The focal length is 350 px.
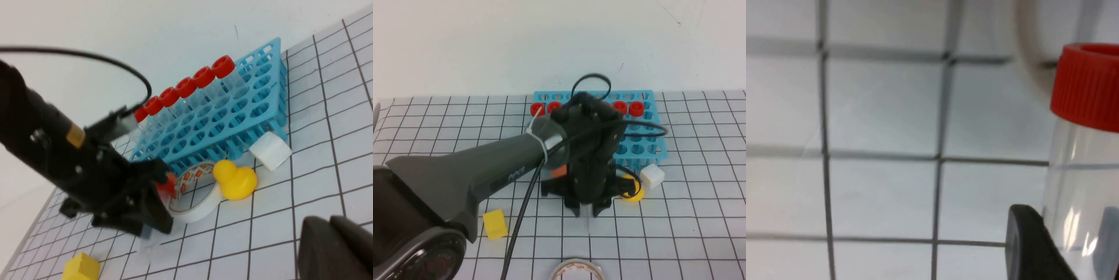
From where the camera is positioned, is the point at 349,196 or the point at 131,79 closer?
the point at 349,196

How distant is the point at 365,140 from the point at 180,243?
0.739ft

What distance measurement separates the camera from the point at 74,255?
55.1 centimetres

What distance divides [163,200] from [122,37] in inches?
12.69

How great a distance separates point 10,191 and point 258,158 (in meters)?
0.823

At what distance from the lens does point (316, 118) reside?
41.6cm

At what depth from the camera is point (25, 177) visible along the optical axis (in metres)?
0.936

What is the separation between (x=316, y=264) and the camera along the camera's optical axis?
3.61 inches

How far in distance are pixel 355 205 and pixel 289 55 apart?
0.318 m

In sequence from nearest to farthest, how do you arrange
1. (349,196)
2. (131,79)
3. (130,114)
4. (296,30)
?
(349,196), (130,114), (296,30), (131,79)

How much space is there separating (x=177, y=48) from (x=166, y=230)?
1.131 ft

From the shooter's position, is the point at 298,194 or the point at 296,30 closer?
the point at 298,194

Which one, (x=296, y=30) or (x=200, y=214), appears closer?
(x=200, y=214)

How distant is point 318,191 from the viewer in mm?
342

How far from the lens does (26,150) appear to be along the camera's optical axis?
0.306 metres

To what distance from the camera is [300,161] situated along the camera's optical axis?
384 millimetres

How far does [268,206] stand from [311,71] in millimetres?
226

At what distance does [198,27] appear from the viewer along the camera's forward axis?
585 millimetres

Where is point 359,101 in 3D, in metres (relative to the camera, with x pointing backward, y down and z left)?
(-0.393, -0.048, -0.196)

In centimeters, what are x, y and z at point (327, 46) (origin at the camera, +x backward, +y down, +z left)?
(-50.9, -14.1, -20.9)

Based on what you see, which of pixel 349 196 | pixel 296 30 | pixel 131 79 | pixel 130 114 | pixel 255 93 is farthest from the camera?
pixel 131 79

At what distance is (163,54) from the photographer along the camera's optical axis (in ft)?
2.062

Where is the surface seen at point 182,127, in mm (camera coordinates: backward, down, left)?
(-503, -24, -1)
